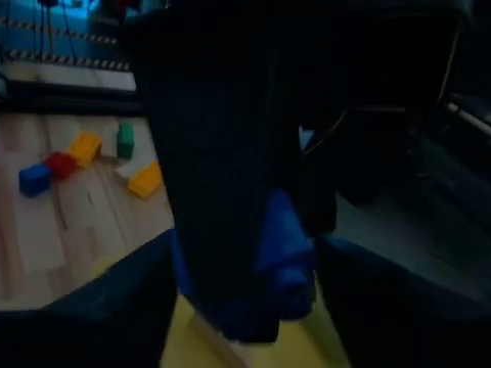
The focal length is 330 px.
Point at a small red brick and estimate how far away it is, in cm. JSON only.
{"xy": [60, 163], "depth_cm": 45.6}
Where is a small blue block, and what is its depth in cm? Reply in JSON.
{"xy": [34, 175], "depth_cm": 41.0}
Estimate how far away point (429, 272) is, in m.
2.11
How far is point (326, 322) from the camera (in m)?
0.40
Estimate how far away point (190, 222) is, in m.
0.08
